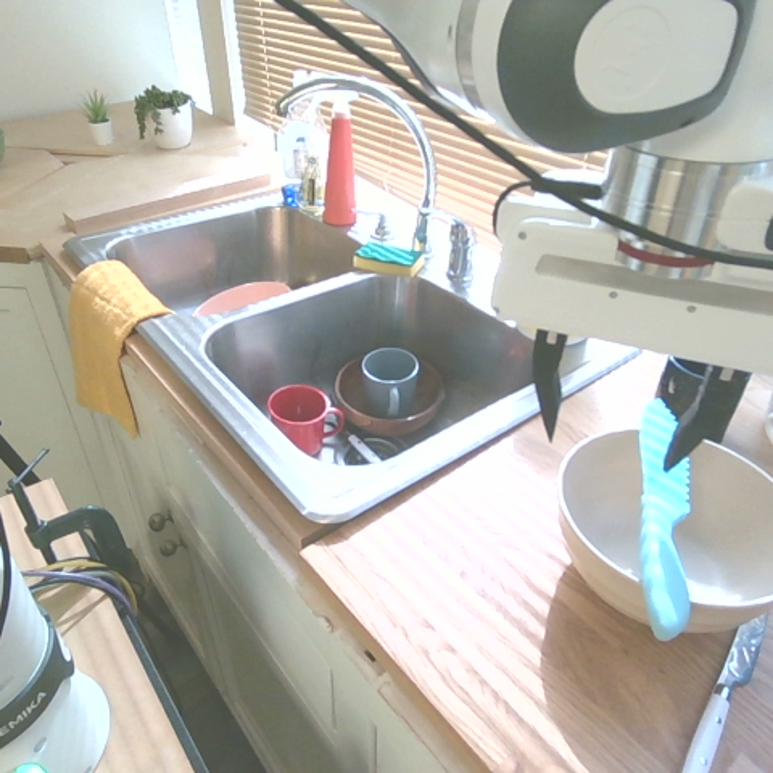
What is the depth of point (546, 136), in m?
0.277
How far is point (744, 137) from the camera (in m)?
0.297
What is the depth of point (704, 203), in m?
0.314
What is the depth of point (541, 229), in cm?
38.3
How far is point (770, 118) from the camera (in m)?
0.295
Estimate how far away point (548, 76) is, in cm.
25.5
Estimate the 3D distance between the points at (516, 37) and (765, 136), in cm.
13.8
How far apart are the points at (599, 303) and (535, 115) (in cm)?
15.6
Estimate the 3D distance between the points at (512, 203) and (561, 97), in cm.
13.9
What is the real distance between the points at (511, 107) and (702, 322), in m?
0.186
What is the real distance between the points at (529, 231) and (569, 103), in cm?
13.0
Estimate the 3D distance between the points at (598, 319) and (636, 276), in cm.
3.5
